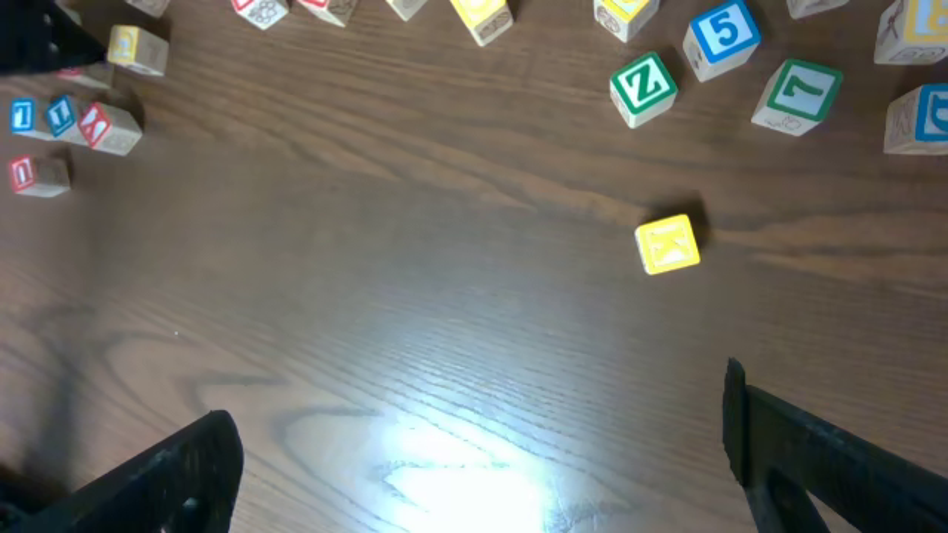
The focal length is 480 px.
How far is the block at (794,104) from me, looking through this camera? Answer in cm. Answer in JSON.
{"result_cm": 26.6}

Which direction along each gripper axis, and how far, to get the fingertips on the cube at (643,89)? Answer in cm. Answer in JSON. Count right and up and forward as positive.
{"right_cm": 10.4, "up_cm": 4.7, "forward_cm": 23.6}

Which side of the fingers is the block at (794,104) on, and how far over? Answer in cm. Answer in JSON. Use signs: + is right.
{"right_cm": 18.0}

